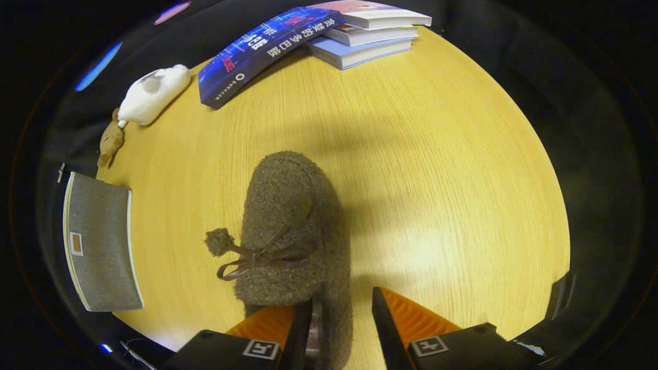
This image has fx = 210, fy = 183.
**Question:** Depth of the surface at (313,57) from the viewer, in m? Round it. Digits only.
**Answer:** 0.28

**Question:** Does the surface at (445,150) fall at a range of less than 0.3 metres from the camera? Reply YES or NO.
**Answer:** YES.

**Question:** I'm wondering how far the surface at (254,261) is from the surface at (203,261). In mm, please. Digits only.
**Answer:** 153

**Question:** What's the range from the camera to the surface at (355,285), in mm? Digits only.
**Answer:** 164

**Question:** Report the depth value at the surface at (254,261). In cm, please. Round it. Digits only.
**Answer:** 11

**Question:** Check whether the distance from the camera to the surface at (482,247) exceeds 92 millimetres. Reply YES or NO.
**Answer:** YES.

